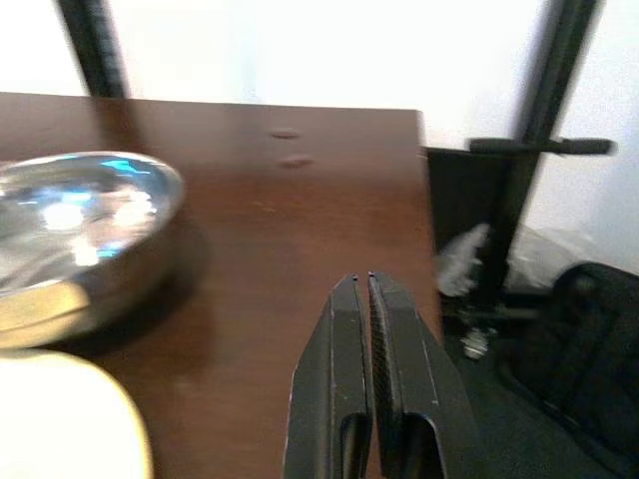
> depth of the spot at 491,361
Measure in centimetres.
86.4
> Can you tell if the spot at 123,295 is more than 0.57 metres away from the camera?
no
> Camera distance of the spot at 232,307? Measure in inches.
11.5
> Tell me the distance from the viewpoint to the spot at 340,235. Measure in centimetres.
36.7
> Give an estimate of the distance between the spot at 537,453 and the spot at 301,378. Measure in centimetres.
84.8
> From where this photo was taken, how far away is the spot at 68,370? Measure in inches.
8.1
